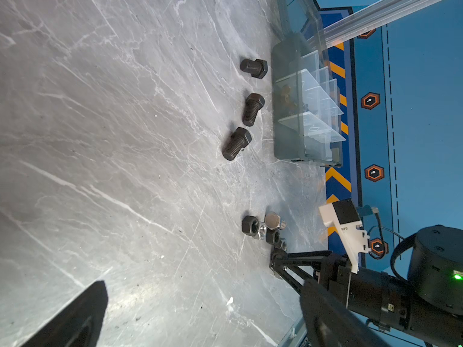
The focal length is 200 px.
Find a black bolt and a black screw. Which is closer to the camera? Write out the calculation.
Black bolt: at (241, 138), depth ≈ 25.6 cm
Black screw: at (255, 67), depth ≈ 29.3 cm
Compare the depths: 25.6 < 29.3
Closer: black bolt
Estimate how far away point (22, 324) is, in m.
0.12
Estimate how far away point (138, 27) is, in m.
0.18
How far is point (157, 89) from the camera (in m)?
0.19
